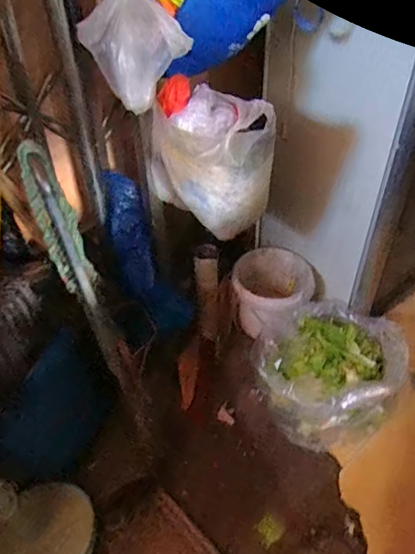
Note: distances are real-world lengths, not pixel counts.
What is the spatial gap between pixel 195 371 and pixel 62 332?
592 millimetres

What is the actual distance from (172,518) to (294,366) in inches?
20.87

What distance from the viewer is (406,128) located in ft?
3.586

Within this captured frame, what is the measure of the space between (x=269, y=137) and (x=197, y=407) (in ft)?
3.150

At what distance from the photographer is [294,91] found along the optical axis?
1.300m

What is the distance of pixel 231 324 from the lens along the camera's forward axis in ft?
5.141

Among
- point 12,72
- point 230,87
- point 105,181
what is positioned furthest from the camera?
point 230,87

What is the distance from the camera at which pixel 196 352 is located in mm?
1555

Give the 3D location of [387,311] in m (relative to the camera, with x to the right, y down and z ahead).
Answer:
(0.654, 0.123, 1.672)

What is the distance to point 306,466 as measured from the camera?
1282 millimetres

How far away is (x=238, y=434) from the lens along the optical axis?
1.423 m

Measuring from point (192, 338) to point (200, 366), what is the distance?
10.7 centimetres

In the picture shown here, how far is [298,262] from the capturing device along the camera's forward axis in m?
1.645

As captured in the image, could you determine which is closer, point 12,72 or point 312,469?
point 12,72

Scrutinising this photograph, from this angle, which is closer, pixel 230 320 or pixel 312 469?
pixel 312 469

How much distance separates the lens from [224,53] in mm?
1007

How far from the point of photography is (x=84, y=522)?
1.185m

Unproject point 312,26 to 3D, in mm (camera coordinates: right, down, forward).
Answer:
(241, -574, 1033)

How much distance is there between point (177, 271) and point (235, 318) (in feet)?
0.991

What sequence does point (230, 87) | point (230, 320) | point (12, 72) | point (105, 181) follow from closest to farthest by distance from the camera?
point (12, 72), point (105, 181), point (230, 87), point (230, 320)

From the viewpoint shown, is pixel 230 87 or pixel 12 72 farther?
pixel 230 87

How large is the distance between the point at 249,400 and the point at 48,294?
0.727 meters

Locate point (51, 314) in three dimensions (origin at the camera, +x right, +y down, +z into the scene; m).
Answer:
(-0.364, 0.087, 1.067)
